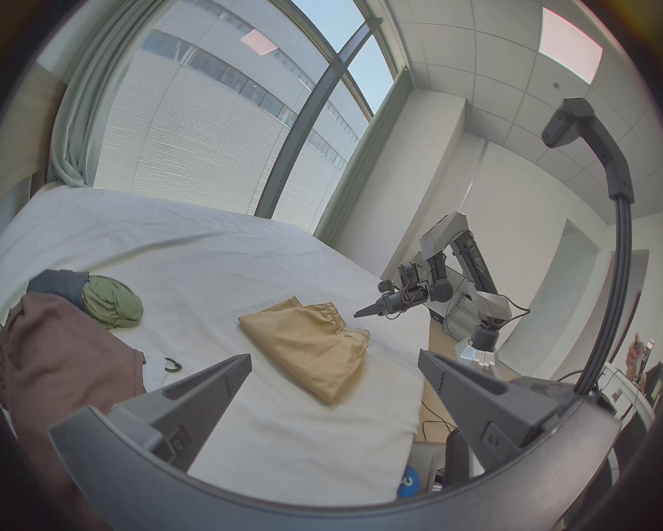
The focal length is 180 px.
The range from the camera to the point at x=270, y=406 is 22.8 cm.
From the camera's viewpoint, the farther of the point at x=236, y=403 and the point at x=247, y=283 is the point at x=247, y=283.
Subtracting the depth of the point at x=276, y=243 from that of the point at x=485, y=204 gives 109.4 cm.
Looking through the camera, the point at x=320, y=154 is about 165.0 cm away.
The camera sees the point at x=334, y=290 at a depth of 75.0 cm.
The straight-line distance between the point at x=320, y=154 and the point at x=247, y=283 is 166.2 cm.
